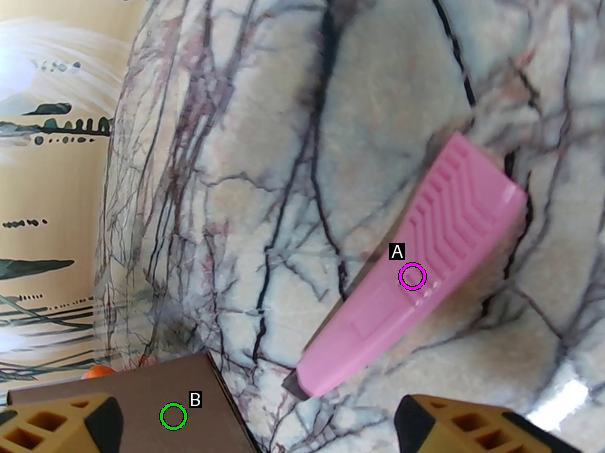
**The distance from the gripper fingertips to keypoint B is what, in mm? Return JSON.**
{"answer_mm": 159}

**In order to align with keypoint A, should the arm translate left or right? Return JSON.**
{"answer": "right"}

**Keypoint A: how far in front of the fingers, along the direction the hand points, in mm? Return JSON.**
{"answer_mm": 36}

